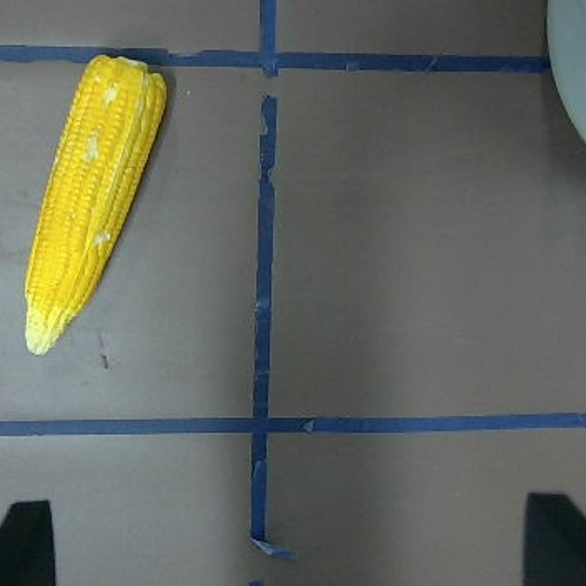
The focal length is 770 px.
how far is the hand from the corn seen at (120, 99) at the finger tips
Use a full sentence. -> From the end effector fingertips to the corn seen at (120, 99) it is 31.6 cm.
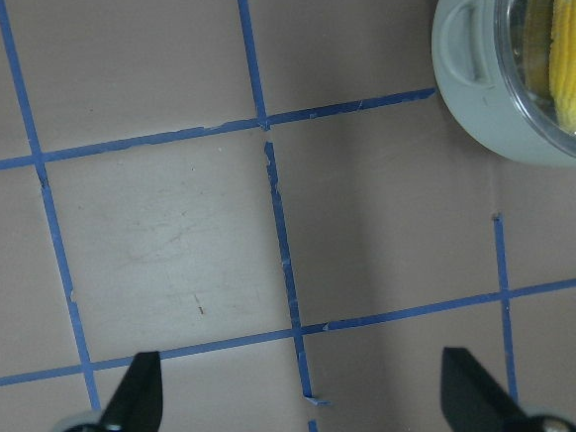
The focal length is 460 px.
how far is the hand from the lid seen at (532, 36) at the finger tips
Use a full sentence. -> From the end effector fingertips to the lid seen at (532, 36) it is 39.2 cm.
